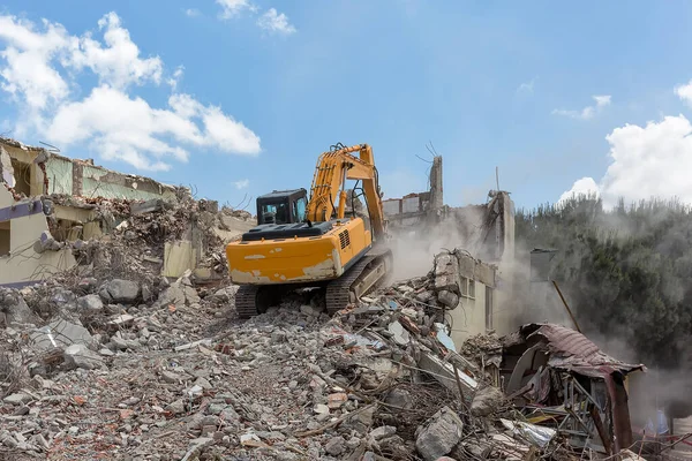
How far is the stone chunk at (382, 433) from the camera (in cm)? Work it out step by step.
Edge pixels: (370, 436), (396, 427)
True size: about 24.5 cm
Apparent size = sqrt((396 - 370)^2 + (436 - 427)^2) = 28 px
Focal length: about 610 px
Depth = focal length * true size / apparent size = 610 * 24.5 / 28 = 533.8 cm
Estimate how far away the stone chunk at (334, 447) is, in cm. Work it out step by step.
Edge pixels: (324, 446), (345, 446)
True size: about 18.4 cm
Apparent size = 345 - 324 = 21 px
Depth = focal length * true size / apparent size = 610 * 18.4 / 21 = 534.5 cm
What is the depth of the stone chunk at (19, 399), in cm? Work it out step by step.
Edge pixels: (2, 401), (32, 396)
True size: about 29.6 cm
Apparent size = sqrt((32 - 2)^2 + (401 - 396)^2) = 30 px
Depth = focal length * true size / apparent size = 610 * 29.6 / 30 = 601.9 cm
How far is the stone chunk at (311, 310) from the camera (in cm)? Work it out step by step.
Edge pixels: (299, 308), (320, 313)
True size: about 33.8 cm
Apparent size = sqrt((320 - 299)^2 + (313 - 308)^2) = 22 px
Depth = focal length * true size / apparent size = 610 * 33.8 / 22 = 937.2 cm
